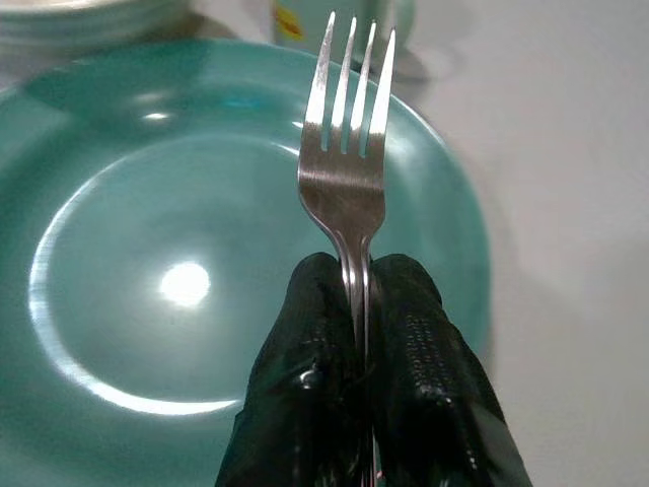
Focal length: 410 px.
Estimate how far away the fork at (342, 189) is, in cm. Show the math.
True size ≈ 2.4 cm
Edge pixels: (298, 187), (384, 192)
Size in pixels = √((384 - 298)² + (192 - 187)²) = 86 px
Distance from the camera = focal length · true size / size in pixels = 410 · 2.4 / 86 = 11.4 cm
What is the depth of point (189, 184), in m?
0.193
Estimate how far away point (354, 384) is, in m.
0.069
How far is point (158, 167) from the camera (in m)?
0.196
